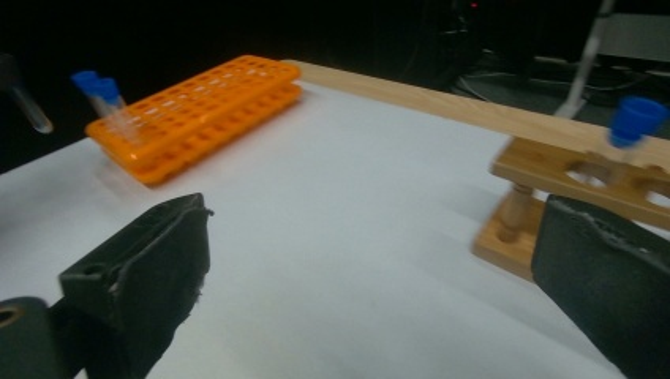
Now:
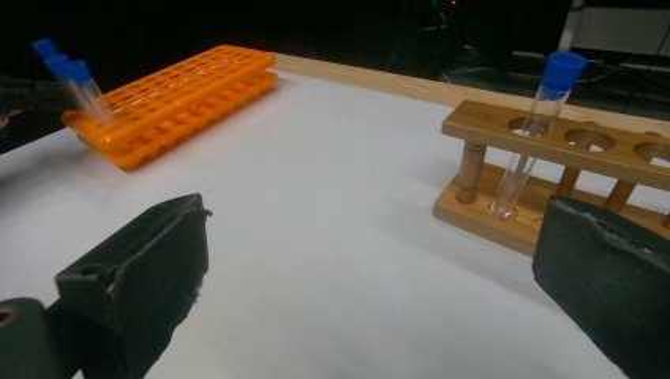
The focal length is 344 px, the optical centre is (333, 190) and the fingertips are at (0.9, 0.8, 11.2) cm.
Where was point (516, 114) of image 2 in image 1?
[572, 155]
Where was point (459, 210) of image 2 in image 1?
[500, 250]
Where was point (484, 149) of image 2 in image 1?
[532, 190]
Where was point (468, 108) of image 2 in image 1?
[520, 147]
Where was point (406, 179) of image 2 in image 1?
[440, 208]
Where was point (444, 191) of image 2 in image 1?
[484, 227]
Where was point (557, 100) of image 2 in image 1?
[627, 149]
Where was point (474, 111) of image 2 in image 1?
[527, 151]
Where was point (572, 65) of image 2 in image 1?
[650, 115]
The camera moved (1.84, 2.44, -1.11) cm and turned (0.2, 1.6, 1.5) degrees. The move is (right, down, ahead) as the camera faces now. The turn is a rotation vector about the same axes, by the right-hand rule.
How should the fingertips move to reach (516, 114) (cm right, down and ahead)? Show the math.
Match in image 1: (572, 155)
Lens distortion: small
With the camera's turn undone = (572, 155) rotated by (-0.2, -1.6, -1.5) degrees = (557, 151)
Parallax in x = 557 - 516 = 41 px
Pixels from centre = 557 - 333 = 224 px
Depth = (focal length · move right - pixels from centre · move ahead) / parallax = (344 · 1.84 - 224 · (-1.11)) / 41 = (632.96 - (-248.64)) / 41 = 881.6 / 41 = 21.5 cm
Right of the camera ≈ 11.6 cm
Down from the camera ≈ -4.8 cm
Offset = (right, down, depth) - fingertips = (11.6, -4.8, 21.5) - (0.9, 0.8, 11.2) = (10.7, -5.6, 10.3) cm
Would the fingertips close on that exact spot? no
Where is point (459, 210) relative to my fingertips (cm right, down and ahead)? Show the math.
Match in image 1: (500, 250)
Lens distortion: small
With the camera's turn undone = (500, 250) rotated by (-0.2, -1.6, -1.5) degrees = (490, 246)
Parallax in y = 246 - 210 = 36 px
Pixels from centre = 246 - 190 = 56 px
Depth = (focal length · move down - pixels from centre · move ahead) / parallax = (344 · 2.44 - 56 · (-1.11)) / 36 = (839.36 - (-62.16)) / 36 = 901.52 / 36 = 25.0 cm
Right of the camera = (x - centre x) · depth / focal length = (459 - 333) · 25.0 / 344 = 9.2 cm
Down from the camera = (y - centre y) · depth / focal length = (210 - 190) · 25.0 / 344 = 1.5 cm
Offset = (right, down, depth) - fingertips = (9.2, 1.5, 25.0) - (0.9, 0.8, 11.2) = (8.3, 0.7, 13.8) cm
Would the fingertips close on that exact spot? no
